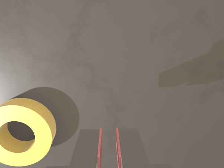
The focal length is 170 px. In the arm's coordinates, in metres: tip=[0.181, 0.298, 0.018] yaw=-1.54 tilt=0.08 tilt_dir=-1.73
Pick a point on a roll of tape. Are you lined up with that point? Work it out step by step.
Roll of tape: pixel (15, 147)
Going straight down, the gripper lands at: (104, 108)
Error right in the picture ≈ -0.087 m
Error up in the picture ≈ -0.030 m
Picture right, in the arm's axes = (cos(yaw), sin(yaw)) = (cos(-1.54), sin(-1.54)) = (0.031, -1.000)
Picture up, in the arm's axes = (-sin(yaw), cos(yaw)) = (1.000, 0.031)
Move = error right · picture right + error up · picture up = -0.087 · (0.031, -1.000) + (-0.030) · (1.000, 0.031) = (-0.033, 0.086) m
New position = tip + move = (0.181, 0.298) + (-0.033, 0.086) = (0.148, 0.384) m
Length of the move = √((-0.033)² + 0.086²) = 0.092 m
Lined up (within 0.02 m)? 0.092 ≥ 0.02, so no
